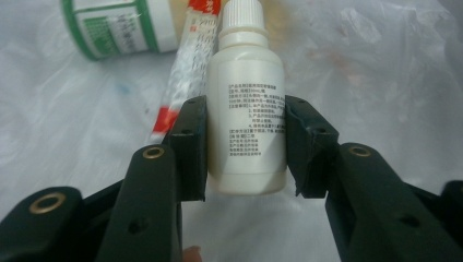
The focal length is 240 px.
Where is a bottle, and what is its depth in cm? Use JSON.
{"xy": [245, 88], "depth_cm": 9.4}
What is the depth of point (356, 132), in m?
0.152
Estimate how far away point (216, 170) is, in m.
0.097
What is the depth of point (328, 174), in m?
0.078
